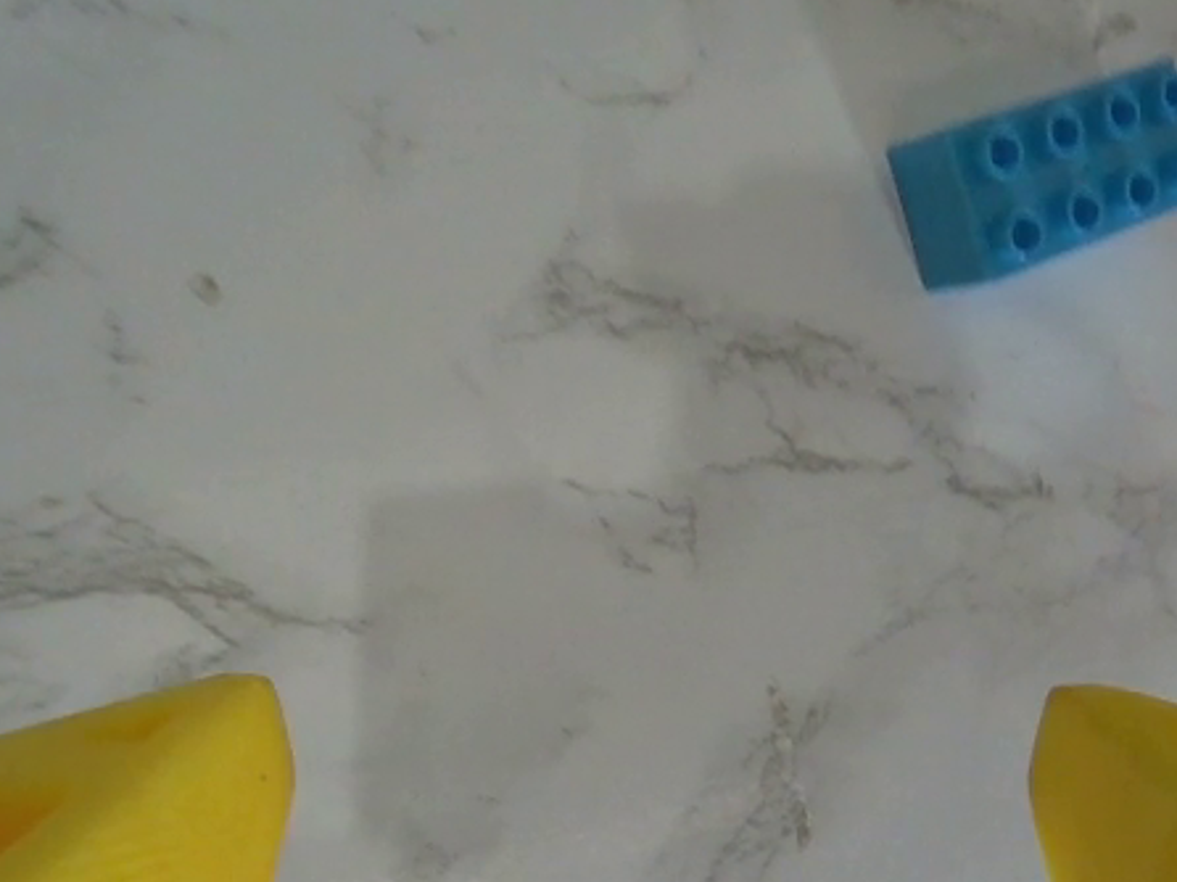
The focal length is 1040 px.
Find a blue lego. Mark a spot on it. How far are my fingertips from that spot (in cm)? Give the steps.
Where the fingertips would meet: at (661, 735), depth ≈ 9.5 cm
Blue lego: at (1051, 175), depth ≈ 20.3 cm
Forward = object depth − fingertip depth = 20.3 − 9.5 = 10.8 cm
Right of the fingertips ≈ 7.8 cm
Down from the fingertips ≈ -7.6 cm
Straight-line distance = √(forward² + right² + down²) = √(10.8² + 7.8² + (-7.6)²) = 15.3 cm
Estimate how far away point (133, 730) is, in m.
0.08
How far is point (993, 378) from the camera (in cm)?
22.4
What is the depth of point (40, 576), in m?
0.15
